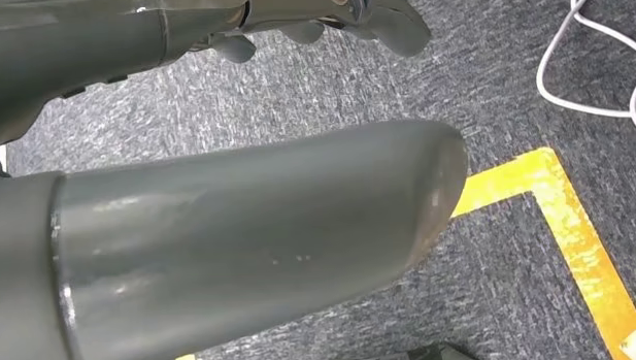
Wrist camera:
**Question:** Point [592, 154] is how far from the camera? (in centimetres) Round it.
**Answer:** Roughly 54 cm

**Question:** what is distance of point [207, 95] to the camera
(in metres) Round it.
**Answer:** Roughly 0.81 m

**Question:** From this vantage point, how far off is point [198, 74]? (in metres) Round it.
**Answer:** Roughly 0.83 m

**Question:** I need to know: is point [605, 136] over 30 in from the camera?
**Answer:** No

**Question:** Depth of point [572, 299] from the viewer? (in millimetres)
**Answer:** Roughly 525 mm

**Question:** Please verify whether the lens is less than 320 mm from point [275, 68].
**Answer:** No

